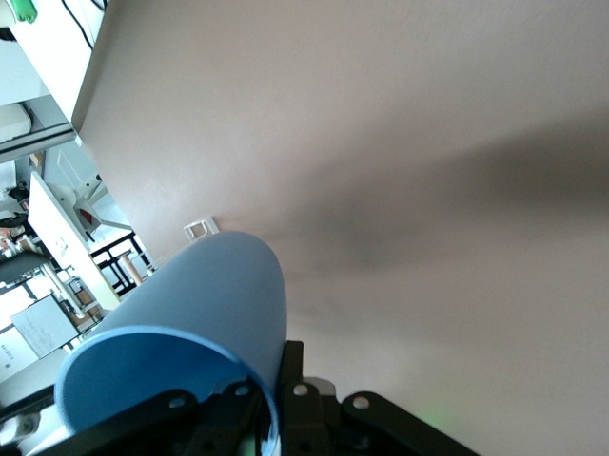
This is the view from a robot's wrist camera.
Query: What distance is the cup at pixel (190, 332) from the camera at (centimeters)? Leave out the unit.
Result: 10.8
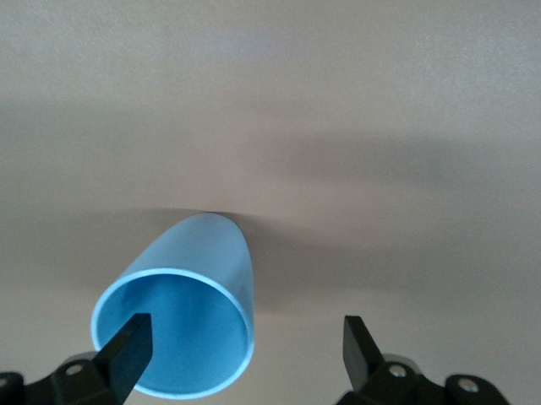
Query: What distance is the cup at pixel (182, 326) from the camera at (centimeters)? Leave out the unit.
Result: 21.0
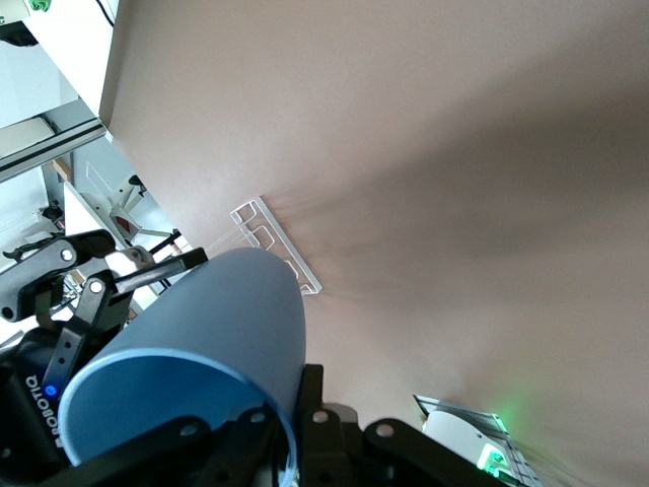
Query: What distance is the cup at pixel (203, 326) from the camera at (centimeters)? Leave out the unit.
Result: 12.0
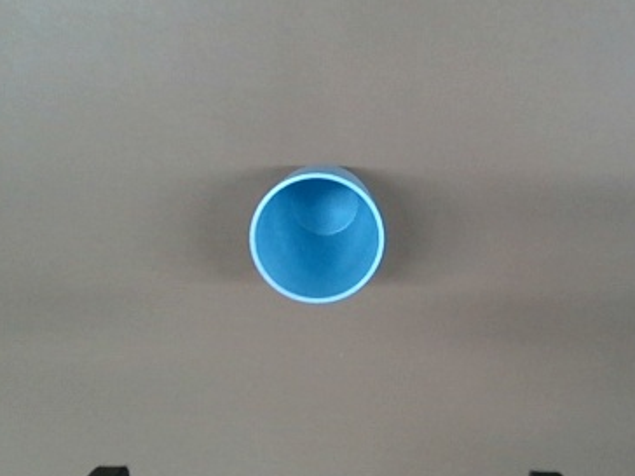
Query: What distance is the cup at pixel (318, 238) from the camera at (centimeters)? Leave out the unit.
Result: 49.8
